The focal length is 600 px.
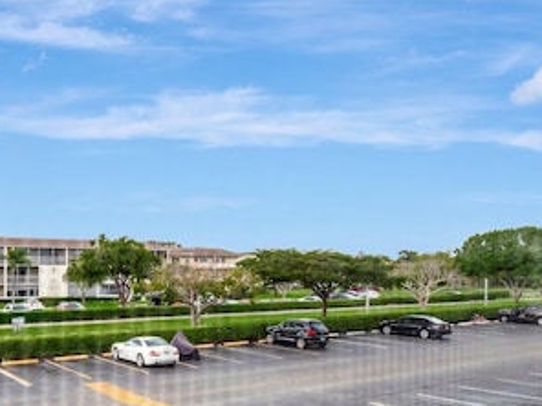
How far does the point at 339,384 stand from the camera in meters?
20.7

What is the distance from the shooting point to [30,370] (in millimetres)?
21742

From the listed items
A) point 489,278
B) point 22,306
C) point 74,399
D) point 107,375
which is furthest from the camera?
point 489,278

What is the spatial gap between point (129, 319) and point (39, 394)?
27772mm

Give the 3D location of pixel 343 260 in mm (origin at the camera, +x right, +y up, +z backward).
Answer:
(4961, -4309, -44630)

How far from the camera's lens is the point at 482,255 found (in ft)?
192

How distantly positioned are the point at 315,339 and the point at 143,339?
31.6ft

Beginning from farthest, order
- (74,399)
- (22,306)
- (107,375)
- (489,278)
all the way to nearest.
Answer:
(489,278)
(22,306)
(107,375)
(74,399)

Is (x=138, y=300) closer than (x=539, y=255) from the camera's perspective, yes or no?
No

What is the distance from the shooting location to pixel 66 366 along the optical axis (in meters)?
22.8

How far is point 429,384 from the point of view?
21.0 metres

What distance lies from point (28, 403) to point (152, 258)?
4023 cm

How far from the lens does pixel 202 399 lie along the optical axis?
1782 cm

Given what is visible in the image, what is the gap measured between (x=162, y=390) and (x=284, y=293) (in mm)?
61653

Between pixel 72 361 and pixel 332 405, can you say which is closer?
pixel 332 405

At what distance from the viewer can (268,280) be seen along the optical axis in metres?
45.8

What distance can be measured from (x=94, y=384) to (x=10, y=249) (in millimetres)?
58683

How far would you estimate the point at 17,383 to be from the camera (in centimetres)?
1926

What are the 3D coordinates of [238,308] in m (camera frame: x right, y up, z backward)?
(-3.01, -9.74, -54.58)

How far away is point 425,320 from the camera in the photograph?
119 ft

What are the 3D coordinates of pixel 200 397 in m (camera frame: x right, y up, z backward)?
(-2.18, -6.11, -18.07)

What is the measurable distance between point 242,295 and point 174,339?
16939 mm

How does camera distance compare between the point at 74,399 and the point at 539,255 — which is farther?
the point at 539,255
